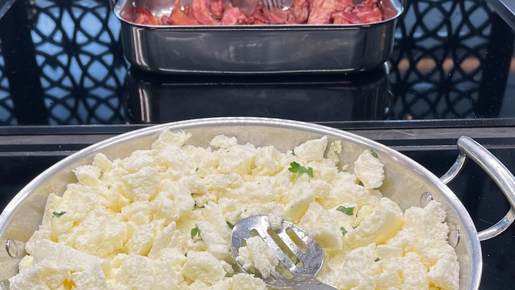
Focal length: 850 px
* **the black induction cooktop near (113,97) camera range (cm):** 106.5
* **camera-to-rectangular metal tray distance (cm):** 101.1
